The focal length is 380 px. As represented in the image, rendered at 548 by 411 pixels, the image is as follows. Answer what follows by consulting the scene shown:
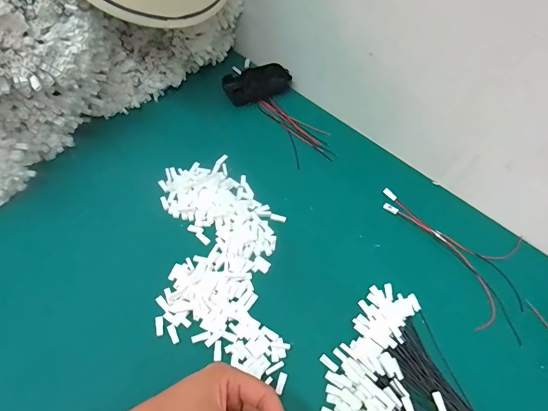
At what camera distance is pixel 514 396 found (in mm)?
383

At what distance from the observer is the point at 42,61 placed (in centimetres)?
41.4

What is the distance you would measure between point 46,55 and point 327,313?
415 millimetres

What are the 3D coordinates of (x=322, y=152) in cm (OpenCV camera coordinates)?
(7.1, -7.8, 56.0)

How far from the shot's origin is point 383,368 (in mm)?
370

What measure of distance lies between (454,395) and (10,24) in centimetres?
57.4

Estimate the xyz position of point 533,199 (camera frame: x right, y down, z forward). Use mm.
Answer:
(312, -7, 461)

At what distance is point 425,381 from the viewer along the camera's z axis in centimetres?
37.5

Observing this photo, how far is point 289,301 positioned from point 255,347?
0.211 ft

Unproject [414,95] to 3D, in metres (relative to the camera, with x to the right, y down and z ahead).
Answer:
(0.186, -0.146, 0.508)

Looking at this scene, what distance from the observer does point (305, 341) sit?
39.8cm

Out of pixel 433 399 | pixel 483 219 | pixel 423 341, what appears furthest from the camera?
pixel 483 219

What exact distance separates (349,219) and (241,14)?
0.392 m

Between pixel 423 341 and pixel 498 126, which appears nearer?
pixel 423 341

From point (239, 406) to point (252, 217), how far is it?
0.742ft

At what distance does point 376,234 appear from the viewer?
0.490m

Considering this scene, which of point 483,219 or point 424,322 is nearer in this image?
point 424,322

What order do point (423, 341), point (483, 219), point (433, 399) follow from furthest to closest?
point (483, 219) > point (423, 341) > point (433, 399)

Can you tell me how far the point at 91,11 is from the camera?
1.526 ft

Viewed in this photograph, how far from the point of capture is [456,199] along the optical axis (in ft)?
1.768

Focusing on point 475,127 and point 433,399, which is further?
point 475,127

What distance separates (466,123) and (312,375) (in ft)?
1.157

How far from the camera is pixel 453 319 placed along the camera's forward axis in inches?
16.86
